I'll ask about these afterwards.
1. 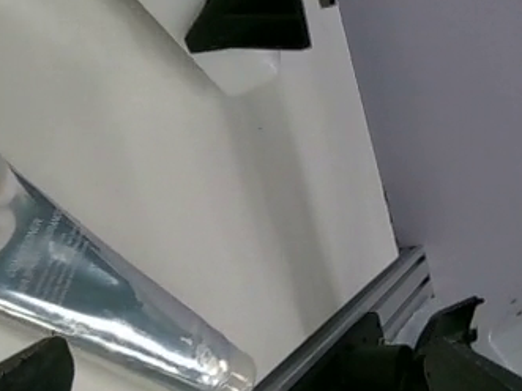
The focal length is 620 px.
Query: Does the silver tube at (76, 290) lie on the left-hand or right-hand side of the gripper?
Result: Easy: left.
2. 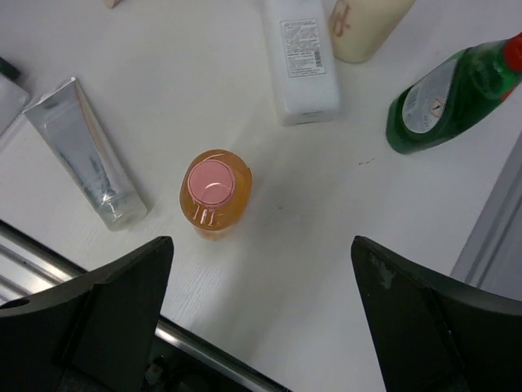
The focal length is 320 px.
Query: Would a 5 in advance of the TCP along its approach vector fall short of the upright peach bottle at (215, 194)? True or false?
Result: false
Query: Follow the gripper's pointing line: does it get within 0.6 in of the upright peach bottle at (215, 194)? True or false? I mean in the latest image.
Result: false
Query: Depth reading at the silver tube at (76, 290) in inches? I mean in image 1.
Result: Approximately 12.5 in.
